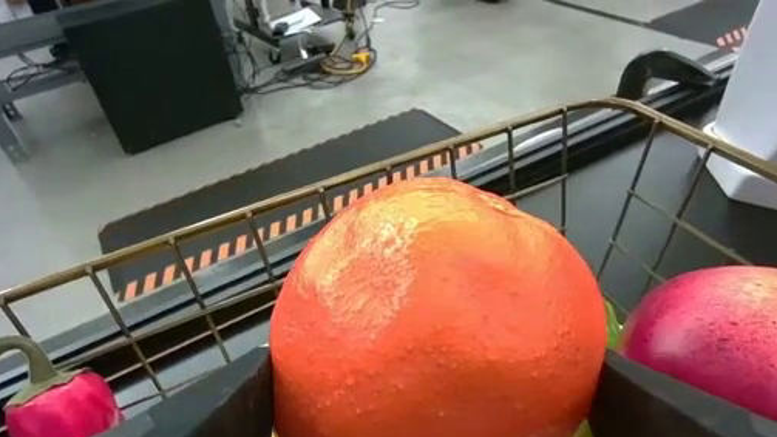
Which way to the red chili from the tool tip, left or right? -> Left
How far would my fingertips travel in a straight line to get to the orange? A rough figure will do. -> 3 cm
vertical offset of the red chili from the tool axis in the gripper frame? A rough figure will do. -> 3 cm down
Which way to the red pomegranate-like fruit from the tool tip, left or right? -> Right
